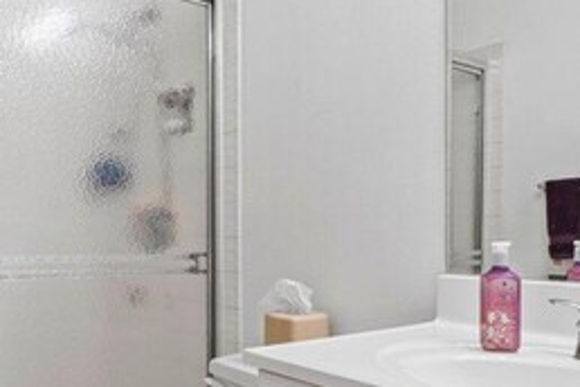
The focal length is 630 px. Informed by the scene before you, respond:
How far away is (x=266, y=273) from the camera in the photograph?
1.83 m

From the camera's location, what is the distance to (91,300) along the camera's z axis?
1.72 meters

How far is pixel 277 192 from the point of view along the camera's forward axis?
181 cm

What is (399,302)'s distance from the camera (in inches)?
57.9

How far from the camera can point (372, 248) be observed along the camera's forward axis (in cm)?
154

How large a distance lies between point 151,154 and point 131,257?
0.32m

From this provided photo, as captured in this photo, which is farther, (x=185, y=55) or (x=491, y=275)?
(x=185, y=55)

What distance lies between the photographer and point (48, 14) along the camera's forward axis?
1.69 m

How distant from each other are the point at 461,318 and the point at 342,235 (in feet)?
1.26

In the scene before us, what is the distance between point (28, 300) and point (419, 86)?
1.12 metres

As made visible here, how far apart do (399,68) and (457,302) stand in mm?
547

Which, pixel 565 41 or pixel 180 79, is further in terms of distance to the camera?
pixel 180 79

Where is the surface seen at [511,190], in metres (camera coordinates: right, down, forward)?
(0.44, 0.00, 1.34)

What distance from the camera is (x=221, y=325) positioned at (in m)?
1.98

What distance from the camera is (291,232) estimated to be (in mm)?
1757

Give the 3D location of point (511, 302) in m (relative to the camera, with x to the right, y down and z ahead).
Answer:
(0.38, 0.20, 1.14)

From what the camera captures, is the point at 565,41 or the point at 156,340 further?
the point at 156,340

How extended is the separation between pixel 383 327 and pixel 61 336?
2.84ft

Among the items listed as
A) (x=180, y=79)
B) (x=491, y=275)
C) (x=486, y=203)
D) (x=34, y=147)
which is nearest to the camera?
(x=491, y=275)

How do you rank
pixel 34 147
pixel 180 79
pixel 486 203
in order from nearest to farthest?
pixel 486 203 < pixel 34 147 < pixel 180 79

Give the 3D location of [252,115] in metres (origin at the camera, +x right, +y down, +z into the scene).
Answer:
(-0.12, -0.23, 1.91)

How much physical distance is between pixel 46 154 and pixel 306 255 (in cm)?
76

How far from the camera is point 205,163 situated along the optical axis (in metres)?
2.02
